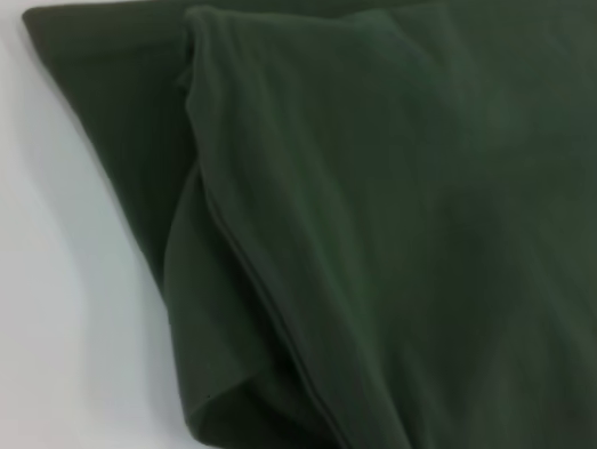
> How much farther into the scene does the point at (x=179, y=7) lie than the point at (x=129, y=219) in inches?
It's 1.7 in deeper.
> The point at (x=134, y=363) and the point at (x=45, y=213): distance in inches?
Roughly 2.3 in in a straight line.
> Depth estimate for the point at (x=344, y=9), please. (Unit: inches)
The point at (x=344, y=9) sits about 12.4 in away.
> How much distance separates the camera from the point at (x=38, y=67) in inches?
Roughly 9.8 in.
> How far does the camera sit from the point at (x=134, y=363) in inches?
It's about 8.6 in away.
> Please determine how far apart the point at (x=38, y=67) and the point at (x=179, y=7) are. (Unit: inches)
roughly 2.5 in
